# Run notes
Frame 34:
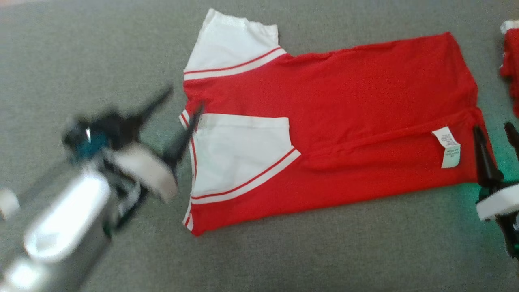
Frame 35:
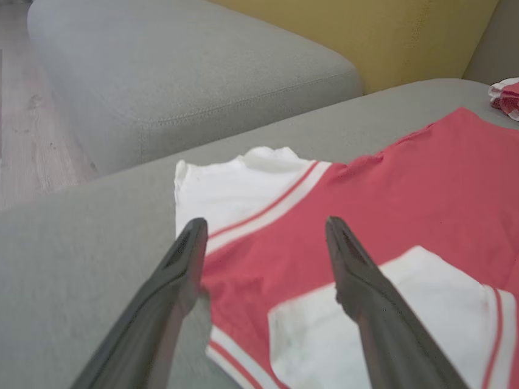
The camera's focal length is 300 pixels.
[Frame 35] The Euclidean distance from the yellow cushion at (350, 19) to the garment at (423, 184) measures 59.5 cm.
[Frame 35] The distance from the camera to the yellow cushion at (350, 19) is 69.8 cm.
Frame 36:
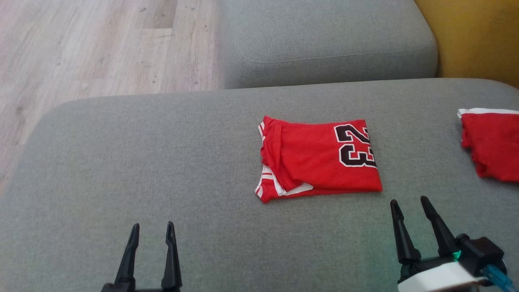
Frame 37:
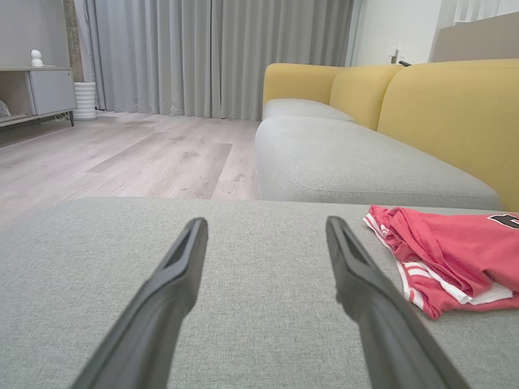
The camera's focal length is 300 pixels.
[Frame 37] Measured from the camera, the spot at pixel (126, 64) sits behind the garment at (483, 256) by 318.6 cm.
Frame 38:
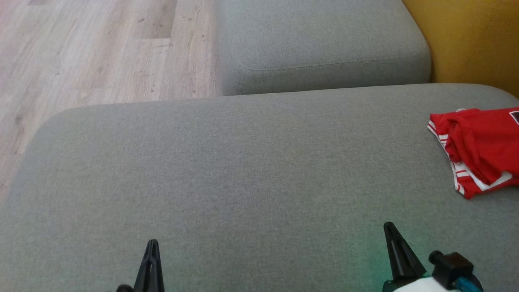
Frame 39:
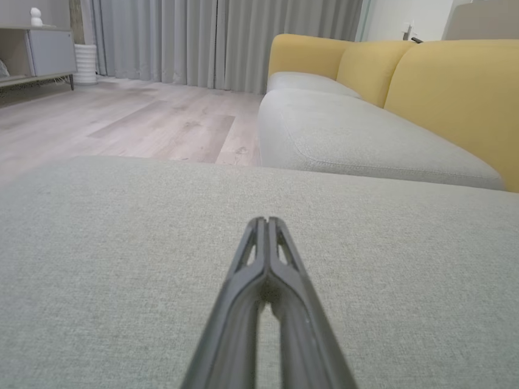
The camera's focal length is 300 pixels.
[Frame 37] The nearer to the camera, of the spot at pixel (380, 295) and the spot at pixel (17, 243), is the spot at pixel (380, 295).
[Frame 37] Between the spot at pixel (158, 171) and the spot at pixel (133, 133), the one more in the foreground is the spot at pixel (158, 171).
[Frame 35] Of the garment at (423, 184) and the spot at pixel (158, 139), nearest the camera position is the garment at (423, 184).
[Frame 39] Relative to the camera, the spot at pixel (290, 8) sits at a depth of 322.1 cm.
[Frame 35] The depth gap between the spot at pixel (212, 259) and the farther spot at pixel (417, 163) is 9.9 cm.
